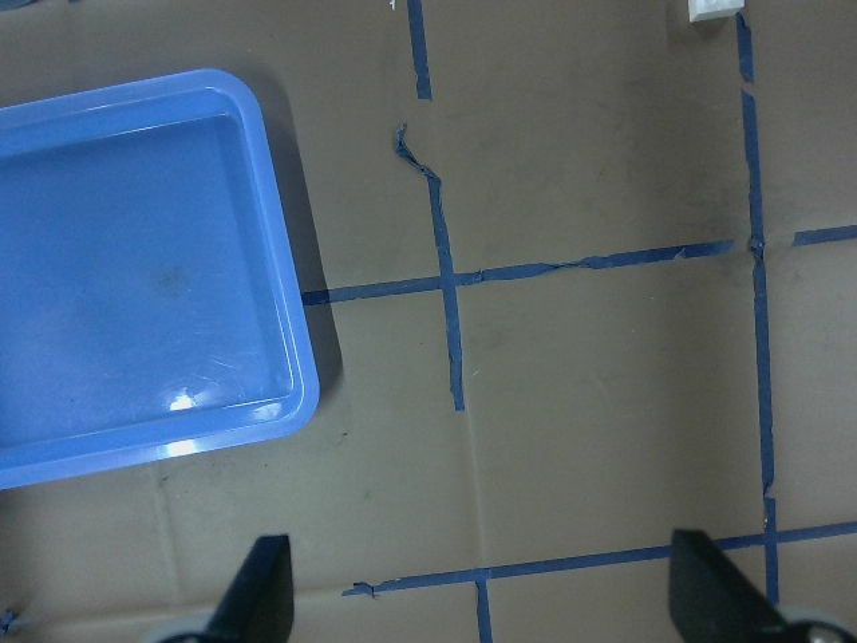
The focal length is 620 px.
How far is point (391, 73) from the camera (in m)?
0.449
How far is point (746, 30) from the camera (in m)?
0.449
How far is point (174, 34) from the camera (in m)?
0.445
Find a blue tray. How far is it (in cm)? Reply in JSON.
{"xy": [156, 340], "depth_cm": 47.3}
